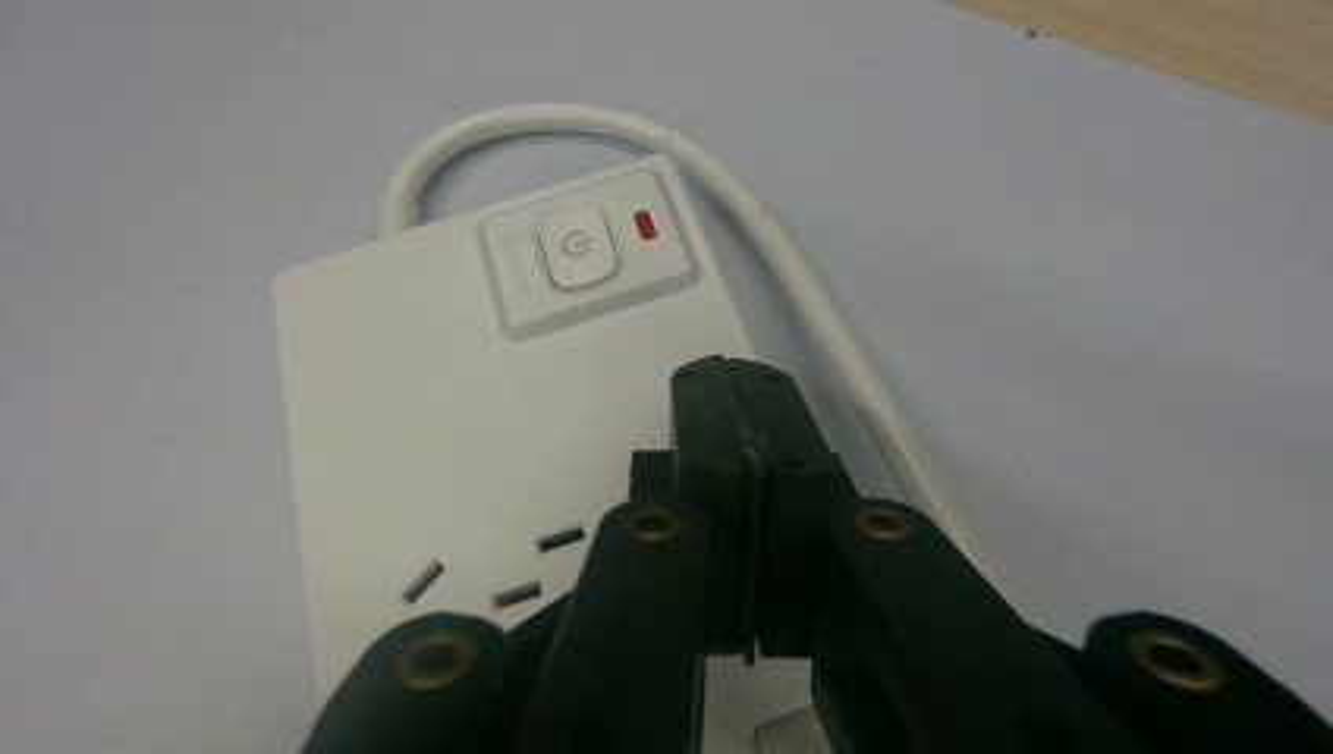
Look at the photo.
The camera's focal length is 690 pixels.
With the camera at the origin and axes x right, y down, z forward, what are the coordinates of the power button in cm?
(-1.6, -2.2, 12.9)

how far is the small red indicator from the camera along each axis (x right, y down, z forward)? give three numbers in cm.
(-0.5, -3.1, 13.2)

